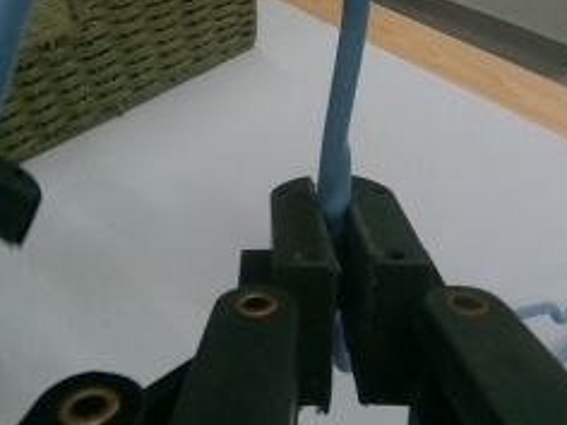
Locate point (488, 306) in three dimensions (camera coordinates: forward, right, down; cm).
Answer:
(7.2, 2.8, 1.3)

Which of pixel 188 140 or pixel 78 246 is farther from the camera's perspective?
pixel 188 140

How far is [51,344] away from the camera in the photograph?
9.86 inches

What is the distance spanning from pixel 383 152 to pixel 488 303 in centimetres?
28.7

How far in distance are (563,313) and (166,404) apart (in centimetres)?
26.4

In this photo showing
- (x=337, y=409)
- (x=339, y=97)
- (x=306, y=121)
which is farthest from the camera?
(x=306, y=121)

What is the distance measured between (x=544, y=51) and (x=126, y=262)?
163.7 cm

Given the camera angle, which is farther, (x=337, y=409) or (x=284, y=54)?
(x=284, y=54)

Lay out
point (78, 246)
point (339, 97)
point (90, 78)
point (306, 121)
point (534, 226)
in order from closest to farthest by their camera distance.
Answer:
point (339, 97), point (78, 246), point (534, 226), point (90, 78), point (306, 121)

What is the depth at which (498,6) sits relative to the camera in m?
1.575

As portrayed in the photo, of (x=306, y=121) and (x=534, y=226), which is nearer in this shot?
(x=534, y=226)

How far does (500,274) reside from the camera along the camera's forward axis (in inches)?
11.30

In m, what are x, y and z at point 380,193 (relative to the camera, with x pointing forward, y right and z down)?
(0.100, 0.019, -0.004)

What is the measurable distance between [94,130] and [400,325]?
0.321 meters

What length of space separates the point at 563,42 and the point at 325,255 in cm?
174.6

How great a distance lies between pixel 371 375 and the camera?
0.080m

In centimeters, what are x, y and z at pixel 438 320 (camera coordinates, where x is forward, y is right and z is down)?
(6.9, 2.0, 1.4)

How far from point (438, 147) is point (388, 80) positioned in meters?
0.082

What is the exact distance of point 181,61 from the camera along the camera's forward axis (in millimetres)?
383

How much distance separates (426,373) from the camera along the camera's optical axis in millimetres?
76

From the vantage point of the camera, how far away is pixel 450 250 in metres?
0.297

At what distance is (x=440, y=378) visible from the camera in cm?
6.6

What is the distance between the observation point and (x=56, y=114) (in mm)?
330
